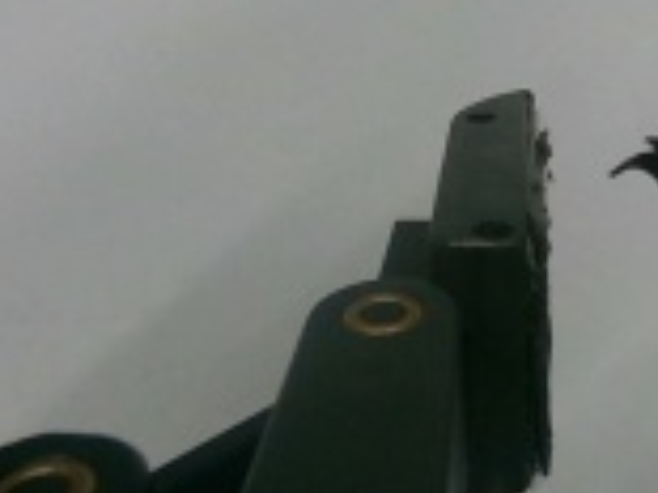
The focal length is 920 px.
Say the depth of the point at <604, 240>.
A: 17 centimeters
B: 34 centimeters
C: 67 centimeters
A
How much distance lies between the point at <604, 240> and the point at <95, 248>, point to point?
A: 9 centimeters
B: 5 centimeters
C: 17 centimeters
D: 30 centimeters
A
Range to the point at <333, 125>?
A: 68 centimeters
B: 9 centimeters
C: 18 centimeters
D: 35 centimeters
C
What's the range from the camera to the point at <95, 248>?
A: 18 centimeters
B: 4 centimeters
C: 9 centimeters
A
